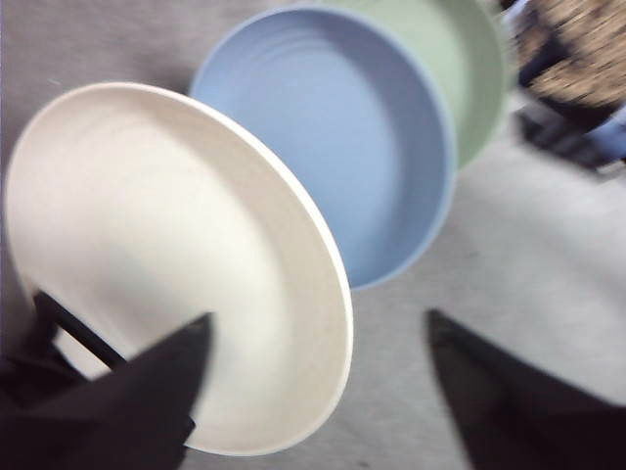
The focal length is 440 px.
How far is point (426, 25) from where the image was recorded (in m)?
0.384

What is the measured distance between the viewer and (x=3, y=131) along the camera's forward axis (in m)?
0.354

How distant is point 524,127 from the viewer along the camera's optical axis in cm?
65.9

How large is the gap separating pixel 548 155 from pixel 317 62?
1.559 feet

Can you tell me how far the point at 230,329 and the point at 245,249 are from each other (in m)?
0.048

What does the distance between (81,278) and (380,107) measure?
22.0 cm

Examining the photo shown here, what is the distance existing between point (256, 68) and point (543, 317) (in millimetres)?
382

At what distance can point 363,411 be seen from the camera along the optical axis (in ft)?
1.135

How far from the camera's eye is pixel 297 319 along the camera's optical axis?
0.218m

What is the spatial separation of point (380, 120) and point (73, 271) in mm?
218

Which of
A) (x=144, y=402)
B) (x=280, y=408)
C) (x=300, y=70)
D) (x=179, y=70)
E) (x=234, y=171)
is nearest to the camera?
(x=144, y=402)

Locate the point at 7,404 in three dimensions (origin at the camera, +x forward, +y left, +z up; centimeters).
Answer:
(24.5, 17.3, -9.4)

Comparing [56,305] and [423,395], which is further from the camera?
[423,395]

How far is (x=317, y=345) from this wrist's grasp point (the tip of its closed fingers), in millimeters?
87

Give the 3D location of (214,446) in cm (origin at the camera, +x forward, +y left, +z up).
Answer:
(24.8, 5.9, -11.8)

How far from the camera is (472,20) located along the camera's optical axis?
0.374 metres

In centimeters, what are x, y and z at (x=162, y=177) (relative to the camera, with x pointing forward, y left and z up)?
(23.0, 8.1, 3.0)

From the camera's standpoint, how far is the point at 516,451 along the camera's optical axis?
3.31 inches

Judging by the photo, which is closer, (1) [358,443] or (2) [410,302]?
(1) [358,443]

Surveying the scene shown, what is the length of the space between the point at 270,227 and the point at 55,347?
0.166 meters

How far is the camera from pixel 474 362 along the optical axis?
9.8 centimetres

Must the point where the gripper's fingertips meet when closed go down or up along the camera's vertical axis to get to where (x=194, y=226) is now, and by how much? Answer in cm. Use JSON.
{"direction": "up", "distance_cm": 3.4}

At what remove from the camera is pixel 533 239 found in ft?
1.760

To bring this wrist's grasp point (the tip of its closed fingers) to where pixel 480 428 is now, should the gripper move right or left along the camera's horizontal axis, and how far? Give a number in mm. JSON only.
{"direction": "right", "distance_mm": 34}

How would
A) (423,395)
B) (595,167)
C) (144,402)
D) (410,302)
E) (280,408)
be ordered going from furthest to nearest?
(595,167)
(410,302)
(423,395)
(280,408)
(144,402)

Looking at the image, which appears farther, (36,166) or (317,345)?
(36,166)

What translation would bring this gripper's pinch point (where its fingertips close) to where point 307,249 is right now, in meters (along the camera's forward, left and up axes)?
(0.072, 0.007, 0.024)
